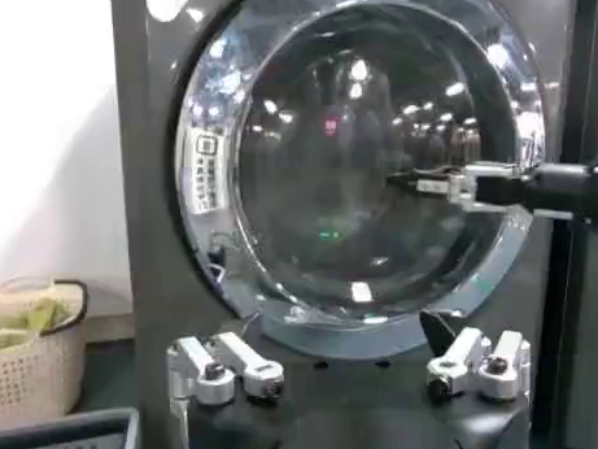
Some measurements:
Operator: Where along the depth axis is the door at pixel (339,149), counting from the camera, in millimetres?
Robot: about 589 mm
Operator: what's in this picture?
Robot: a dark front-loading washer or dryer with a big round glass door, with robot gripper parts in front of it and a basket off to the left.
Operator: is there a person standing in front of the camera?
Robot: no, there's nobody in view.
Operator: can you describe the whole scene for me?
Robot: a dark grey laundry machine with a round, shiny glass door fills most of the view, and lots of lights are reflected in the glass. a black and silver robot arm reaches in from the right, and silver and black gripper parts show along the bottom. on the left there's a white wall and a light-coloured basket with something greenish in it.
